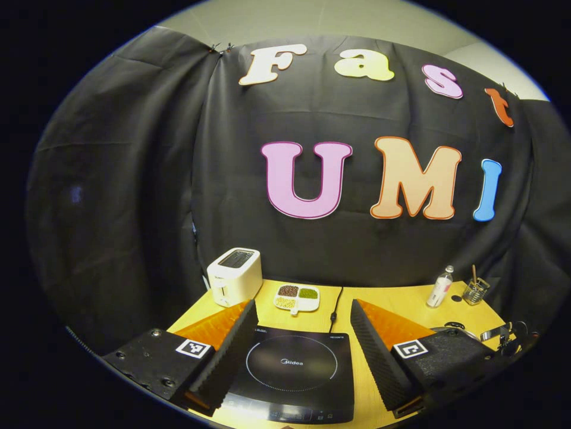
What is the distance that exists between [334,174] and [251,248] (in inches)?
18.31

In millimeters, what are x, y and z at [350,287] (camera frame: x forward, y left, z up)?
(676, -252, -331)

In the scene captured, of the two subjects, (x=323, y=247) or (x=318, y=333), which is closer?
(x=318, y=333)

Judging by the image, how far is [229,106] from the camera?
2.206 ft

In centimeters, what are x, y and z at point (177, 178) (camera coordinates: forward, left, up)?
(69.3, 45.5, 17.0)

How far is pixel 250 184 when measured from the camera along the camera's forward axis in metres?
0.71

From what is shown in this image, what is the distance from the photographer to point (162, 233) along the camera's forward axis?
0.66m

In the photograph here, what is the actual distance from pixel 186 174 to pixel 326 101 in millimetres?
654

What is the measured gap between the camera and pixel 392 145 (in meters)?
0.52

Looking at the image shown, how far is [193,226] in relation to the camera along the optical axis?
789 mm

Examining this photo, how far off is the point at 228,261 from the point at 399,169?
0.67m

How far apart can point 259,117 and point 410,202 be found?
25.99 inches

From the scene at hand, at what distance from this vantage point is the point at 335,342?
0.35 meters

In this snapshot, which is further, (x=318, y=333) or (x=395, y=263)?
(x=395, y=263)

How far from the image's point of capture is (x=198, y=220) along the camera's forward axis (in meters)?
0.78

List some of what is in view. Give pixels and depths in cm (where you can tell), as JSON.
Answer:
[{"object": "cooktop", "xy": [295, 372]}, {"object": "table", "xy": [399, 301], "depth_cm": 54.0}]

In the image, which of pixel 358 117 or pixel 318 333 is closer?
pixel 318 333

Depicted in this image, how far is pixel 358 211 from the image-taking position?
60.6 cm
